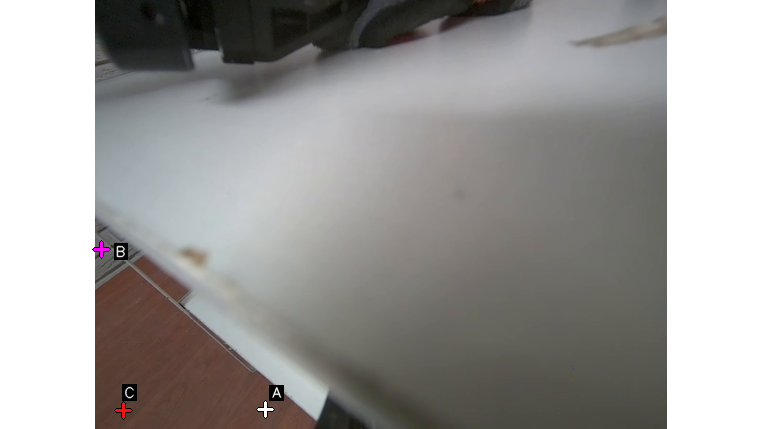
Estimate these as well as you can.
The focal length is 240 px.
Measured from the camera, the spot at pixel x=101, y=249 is 541 mm away.
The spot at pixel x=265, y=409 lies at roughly 307 mm from the camera.
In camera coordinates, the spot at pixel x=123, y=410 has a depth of 325 mm.
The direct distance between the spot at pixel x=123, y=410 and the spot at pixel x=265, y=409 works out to 224 mm.
